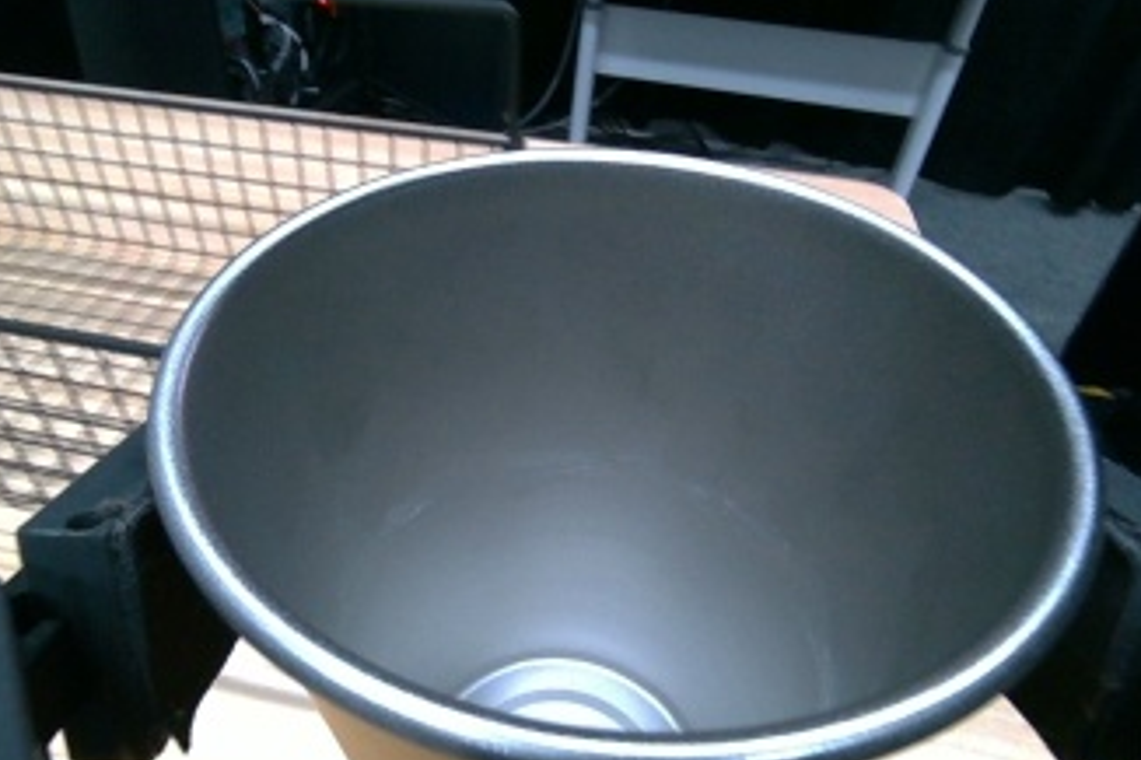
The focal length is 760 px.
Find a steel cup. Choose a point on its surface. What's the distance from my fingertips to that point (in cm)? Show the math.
Where the fingertips would meet: pixel (576, 450), depth ≈ 11.2 cm
Steel cup: pixel (617, 481), depth ≈ 12.6 cm
Ahead = object depth - fingertip depth = 12.6 - 11.2 = 1.4 cm
Right of the fingertips ≈ 0.8 cm
Down from the fingertips ≈ 0.6 cm
Straight-line distance = sqrt(ahead^2 + right^2 + down^2) = sqrt(1.4^2 + 0.8^2 + 0.6^2) = 1.7 cm
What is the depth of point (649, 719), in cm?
13.0
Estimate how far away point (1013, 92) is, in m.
1.730
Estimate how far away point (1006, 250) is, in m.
1.653
